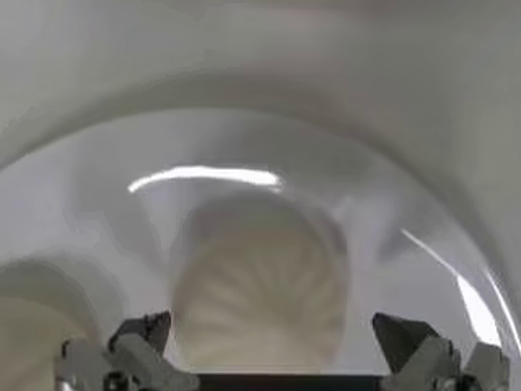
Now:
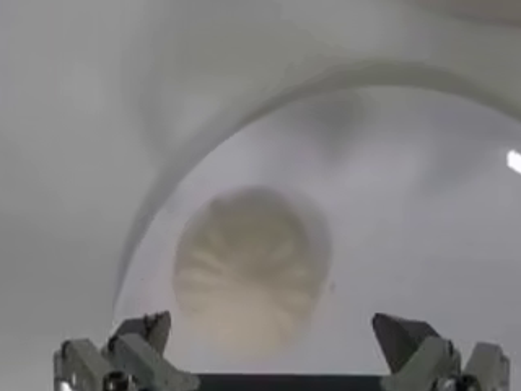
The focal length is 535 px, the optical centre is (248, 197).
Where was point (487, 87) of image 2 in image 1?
[303, 91]
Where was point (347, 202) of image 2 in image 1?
[139, 262]
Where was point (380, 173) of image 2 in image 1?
[174, 220]
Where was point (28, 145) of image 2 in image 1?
out of view
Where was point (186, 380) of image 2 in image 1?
on the gripper
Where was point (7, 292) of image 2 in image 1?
out of view
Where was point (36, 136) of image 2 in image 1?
out of view
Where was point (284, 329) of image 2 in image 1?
out of view
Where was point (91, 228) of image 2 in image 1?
out of view
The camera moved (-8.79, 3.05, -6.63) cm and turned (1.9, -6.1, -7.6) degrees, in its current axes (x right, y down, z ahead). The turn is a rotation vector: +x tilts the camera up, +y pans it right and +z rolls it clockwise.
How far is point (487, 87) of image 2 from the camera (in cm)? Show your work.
In image 1: (303, 91)
Lens distortion: small
With the camera's turn undone = (303, 91) rotated by (-1.9, 6.1, 7.6) degrees = (373, 120)
Shift in x = 373 - 487 = -114 px
Pixels from centre = 373 - 248 = 125 px
Depth = (focal length · move right - pixels from centre · move ahead) / shift = (535 · (-8.79) - 125 · (-6.63)) / (-114) = (-4702.65 - (-828.75)) / (-114) = -3873.9 / (-114) = 34.0 cm
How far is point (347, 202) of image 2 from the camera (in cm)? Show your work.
In image 1: (139, 262)
Lens distortion: small
With the camera's turn undone = (139, 262) rotated by (-1.9, 6.1, 7.6) degrees = (188, 268)
Shift in x = 188 - 347 = -159 px
Pixels from centre = 188 - 248 = -60 px
Depth = (focal length · move right - pixels from centre · move ahead) / shift = (535 · (-8.79) - (-60) · (-6.63)) / (-159) = (-4702.65 - 397.8) / (-159) = -5100.45 / (-159) = 32.1 cm
